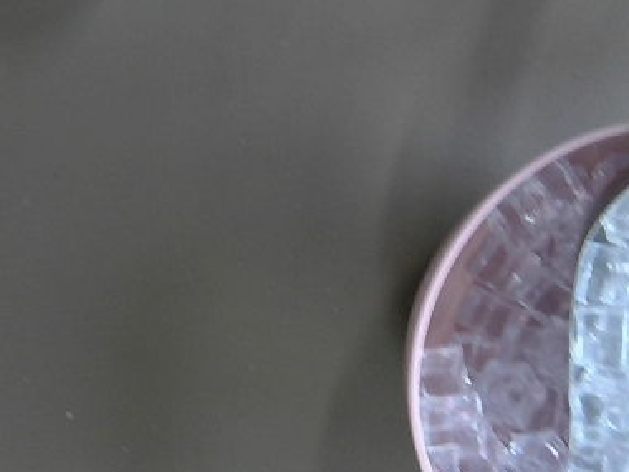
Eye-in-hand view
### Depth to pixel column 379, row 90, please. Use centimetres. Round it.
37 cm

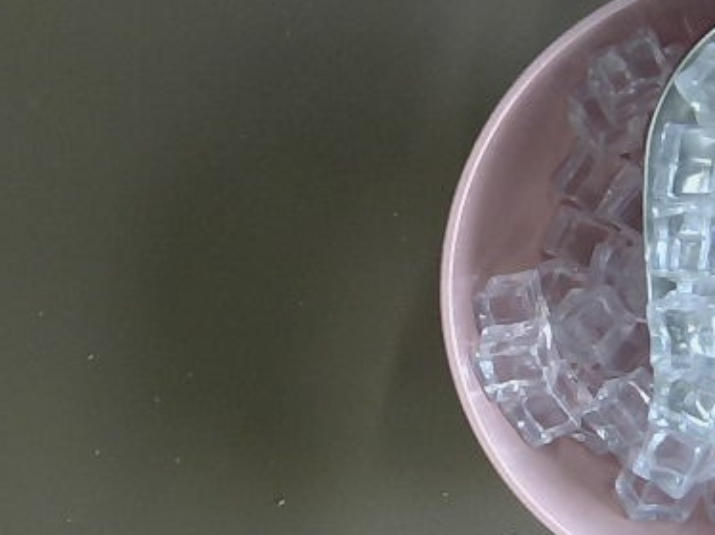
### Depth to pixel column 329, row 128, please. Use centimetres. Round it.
36 cm

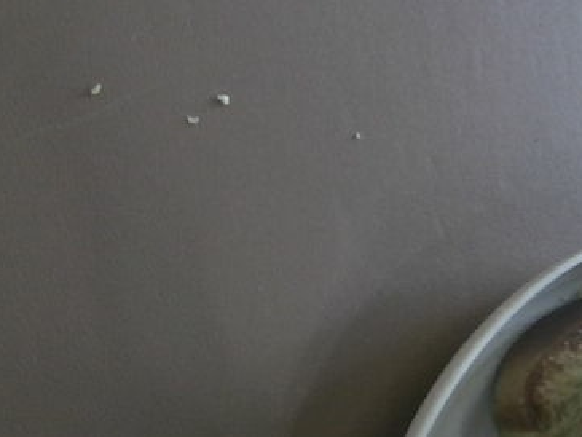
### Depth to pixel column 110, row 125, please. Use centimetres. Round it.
17 cm

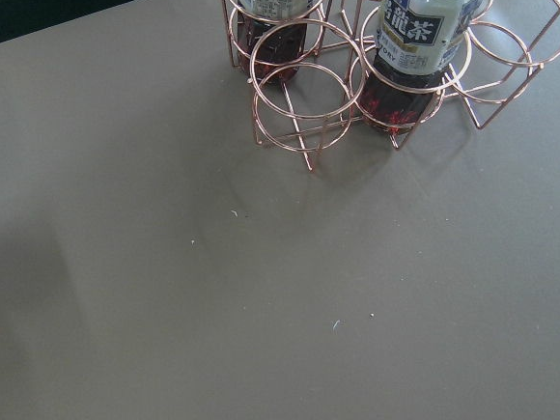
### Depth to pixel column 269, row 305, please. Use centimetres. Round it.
40 cm

